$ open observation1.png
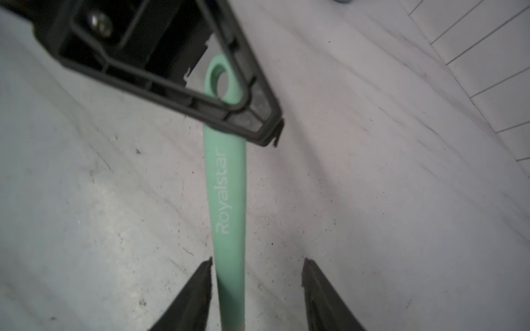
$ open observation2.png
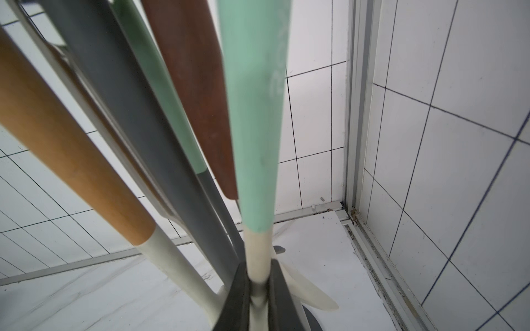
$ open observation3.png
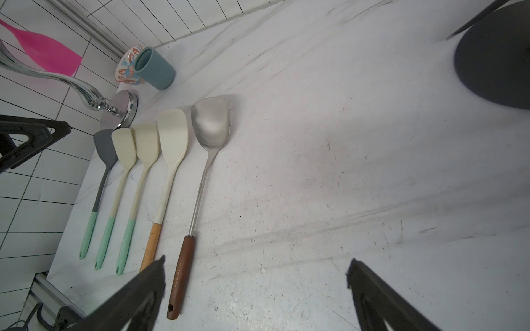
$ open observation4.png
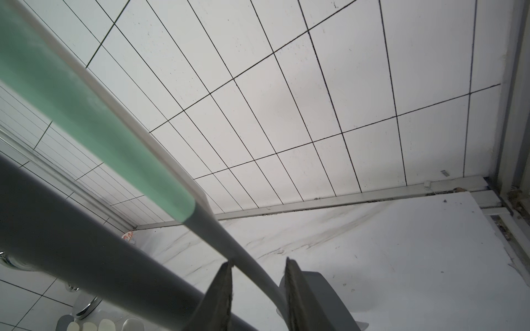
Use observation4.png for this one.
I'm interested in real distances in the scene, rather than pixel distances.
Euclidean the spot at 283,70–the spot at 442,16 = 182 millimeters
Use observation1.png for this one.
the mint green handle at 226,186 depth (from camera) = 73 millimeters
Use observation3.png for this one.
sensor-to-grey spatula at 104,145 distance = 518 millimeters
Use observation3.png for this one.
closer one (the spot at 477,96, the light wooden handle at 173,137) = the spot at 477,96
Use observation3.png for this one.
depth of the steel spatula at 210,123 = 366 millimeters
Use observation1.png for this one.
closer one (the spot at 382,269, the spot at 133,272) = the spot at 133,272
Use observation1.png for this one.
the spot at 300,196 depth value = 230 millimeters
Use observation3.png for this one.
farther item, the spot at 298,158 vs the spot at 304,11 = the spot at 304,11
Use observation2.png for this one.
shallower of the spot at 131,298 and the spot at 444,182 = the spot at 444,182
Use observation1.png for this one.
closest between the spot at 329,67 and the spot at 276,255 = the spot at 276,255
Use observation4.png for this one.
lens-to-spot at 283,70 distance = 280 millimeters
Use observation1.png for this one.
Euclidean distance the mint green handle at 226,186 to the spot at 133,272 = 173 millimeters
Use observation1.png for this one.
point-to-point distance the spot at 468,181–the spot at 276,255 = 325 millimeters
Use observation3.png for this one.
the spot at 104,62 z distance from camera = 660 millimeters
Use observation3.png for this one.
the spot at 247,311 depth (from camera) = 267 millimeters
